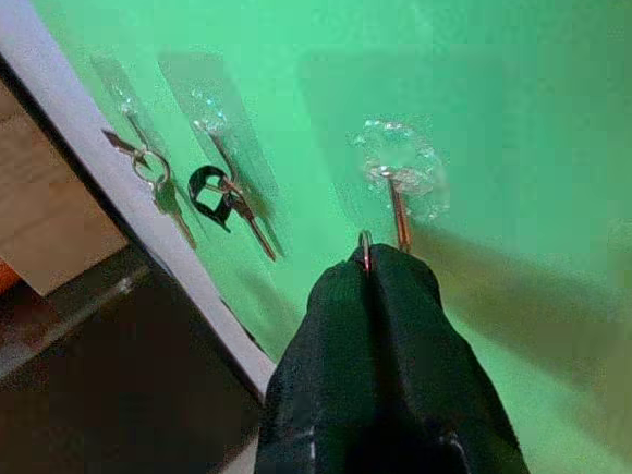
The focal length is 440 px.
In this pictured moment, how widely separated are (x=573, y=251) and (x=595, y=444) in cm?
6.1

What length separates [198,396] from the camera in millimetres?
867

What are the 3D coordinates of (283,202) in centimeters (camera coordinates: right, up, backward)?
(-1.2, 1.2, -15.7)

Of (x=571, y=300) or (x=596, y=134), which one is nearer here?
(x=596, y=134)

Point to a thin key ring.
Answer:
[363, 239]

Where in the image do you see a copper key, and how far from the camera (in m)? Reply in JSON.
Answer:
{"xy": [399, 219], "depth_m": 0.106}

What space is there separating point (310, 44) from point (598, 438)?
0.114 meters

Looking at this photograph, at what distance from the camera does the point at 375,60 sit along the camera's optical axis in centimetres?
8.3

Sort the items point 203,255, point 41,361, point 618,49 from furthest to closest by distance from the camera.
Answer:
point 41,361
point 203,255
point 618,49

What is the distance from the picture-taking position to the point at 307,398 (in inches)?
2.38

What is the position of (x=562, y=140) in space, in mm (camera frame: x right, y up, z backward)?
(37, 15, -65)

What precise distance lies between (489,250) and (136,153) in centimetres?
24.5

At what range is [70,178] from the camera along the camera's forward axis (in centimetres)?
74.9

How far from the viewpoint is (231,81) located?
5.12 inches

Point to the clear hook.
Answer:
(399, 174)

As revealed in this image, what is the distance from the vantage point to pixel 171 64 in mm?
158

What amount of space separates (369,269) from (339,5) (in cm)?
5.4

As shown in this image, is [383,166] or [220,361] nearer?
[383,166]

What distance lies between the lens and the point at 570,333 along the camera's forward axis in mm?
88

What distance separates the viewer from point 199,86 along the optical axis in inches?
5.94
